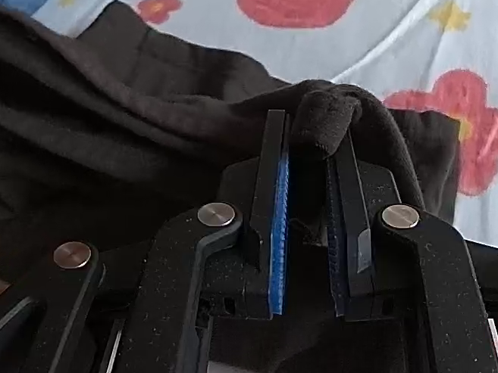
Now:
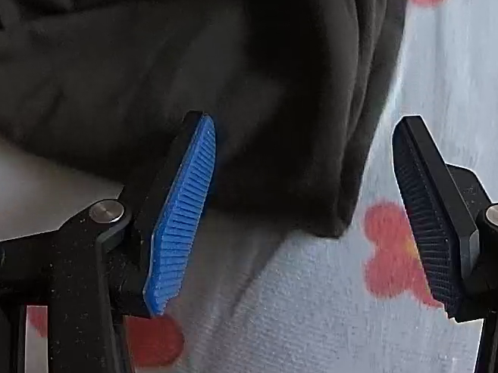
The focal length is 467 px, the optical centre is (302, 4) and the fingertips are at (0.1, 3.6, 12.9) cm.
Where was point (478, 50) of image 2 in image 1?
out of view
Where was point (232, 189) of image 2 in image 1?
[307, 366]
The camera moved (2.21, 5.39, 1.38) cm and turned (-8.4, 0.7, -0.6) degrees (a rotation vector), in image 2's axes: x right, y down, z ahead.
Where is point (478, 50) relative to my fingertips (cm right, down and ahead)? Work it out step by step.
Same point in image 1: out of view, so can't triangulate
Depth by eye ≈ 15.7 cm
Right of the camera ≈ 6.3 cm
Down from the camera ≈ 1.6 cm
From the fingertips = (right, down, depth) - fingertips = (6.3, 1.6, 15.7) - (0.1, 3.6, 12.9) = (6.2, -2.0, 2.8) cm
Would closing now pinch that exact spot? no
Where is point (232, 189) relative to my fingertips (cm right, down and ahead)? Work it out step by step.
Same point in image 1: (307, 366)
Lens distortion: too large to triangulate
Depth by eye ≈ 12.7 cm
Right of the camera ≈ -2.0 cm
Down from the camera ≈ 5.4 cm
From the fingertips = (right, down, depth) - fingertips = (-2.0, 5.4, 12.7) - (0.1, 3.6, 12.9) = (-2.1, 1.8, -0.2) cm
Would closing now pinch that exact spot? maybe
